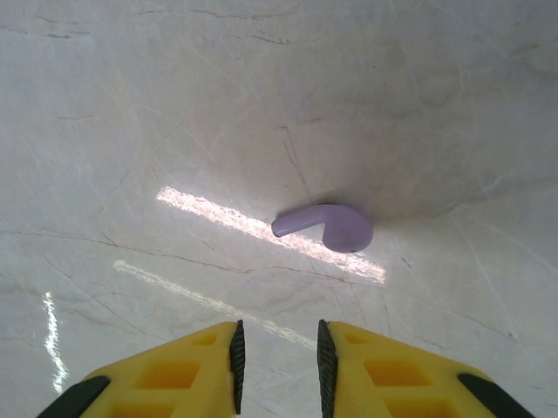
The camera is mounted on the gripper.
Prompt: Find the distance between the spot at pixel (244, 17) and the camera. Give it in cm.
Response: about 9.4 cm

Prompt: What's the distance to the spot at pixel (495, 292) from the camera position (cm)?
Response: about 11.0 cm

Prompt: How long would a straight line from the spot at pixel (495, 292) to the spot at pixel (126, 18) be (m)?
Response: about 0.144 m

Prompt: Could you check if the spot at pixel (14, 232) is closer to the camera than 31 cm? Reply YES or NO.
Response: YES

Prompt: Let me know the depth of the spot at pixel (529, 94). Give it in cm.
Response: about 8.5 cm

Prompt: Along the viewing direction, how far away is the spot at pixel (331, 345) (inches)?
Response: about 2.9 in

